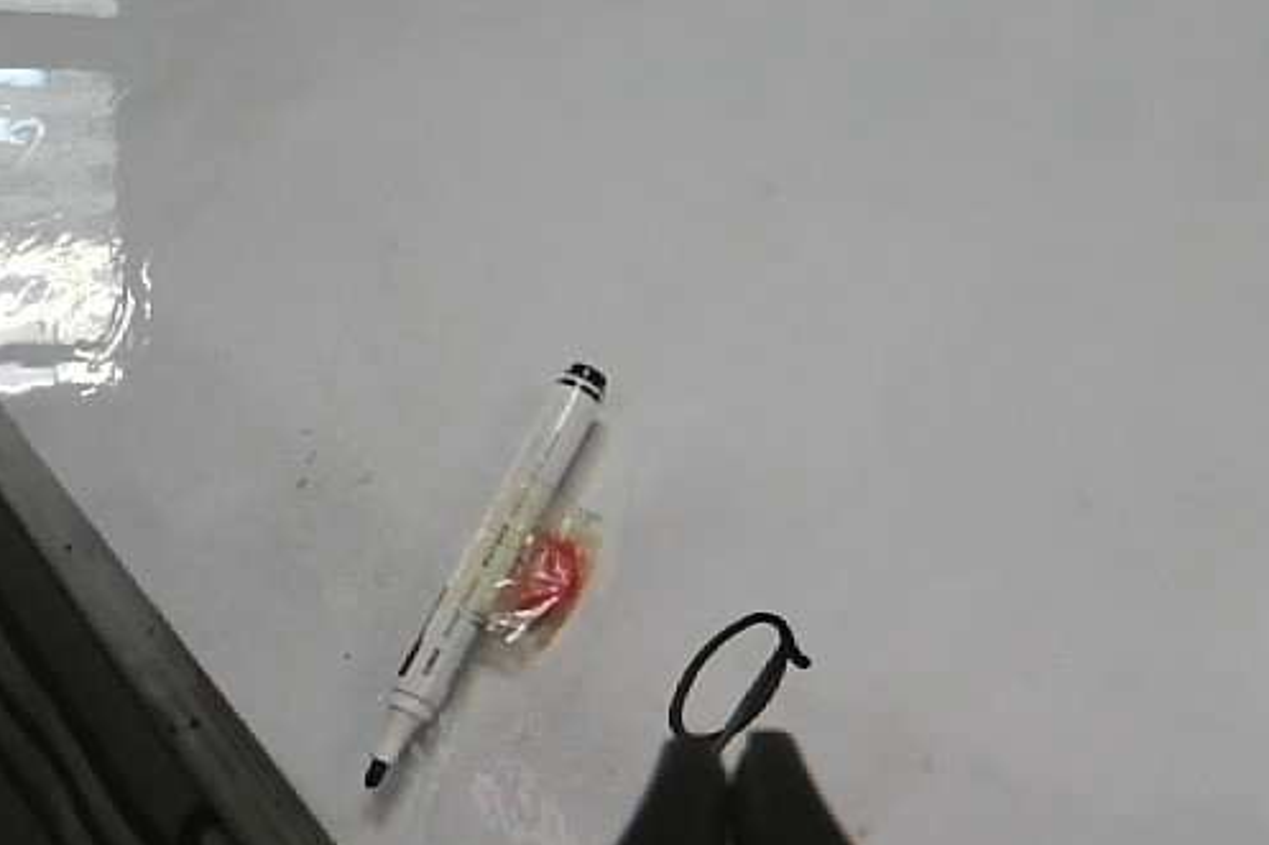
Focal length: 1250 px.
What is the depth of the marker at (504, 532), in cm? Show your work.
Actual size ≈ 14.6 cm
Endpoints: (368, 784), (593, 369)
Size in the image = √((593 − 368)² + (784 − 369)²) = 472 px
Distance from the camera = focal length × actual size / size in the image = 1250 × 14.6 / 472 = 38.7 cm
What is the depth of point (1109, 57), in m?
0.409
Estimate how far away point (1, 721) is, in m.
0.651
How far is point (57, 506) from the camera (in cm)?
47.9
